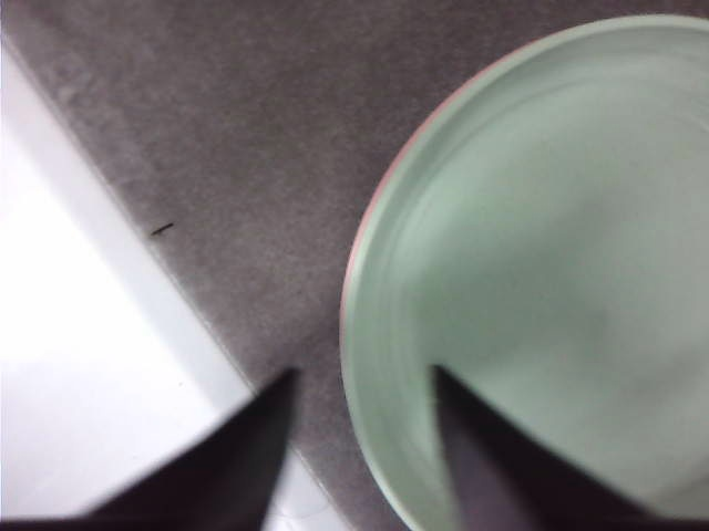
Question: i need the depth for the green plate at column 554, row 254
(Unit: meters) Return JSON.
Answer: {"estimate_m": 0.197}

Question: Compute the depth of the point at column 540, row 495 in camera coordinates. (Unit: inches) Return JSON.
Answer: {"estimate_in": 2.7}

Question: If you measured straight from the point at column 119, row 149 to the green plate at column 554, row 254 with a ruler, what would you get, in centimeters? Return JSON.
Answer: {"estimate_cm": 16.9}

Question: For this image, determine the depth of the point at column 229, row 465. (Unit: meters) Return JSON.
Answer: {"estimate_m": 0.079}

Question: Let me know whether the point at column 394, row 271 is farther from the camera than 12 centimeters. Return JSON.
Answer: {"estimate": true}

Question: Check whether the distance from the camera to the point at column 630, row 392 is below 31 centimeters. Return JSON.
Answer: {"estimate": true}

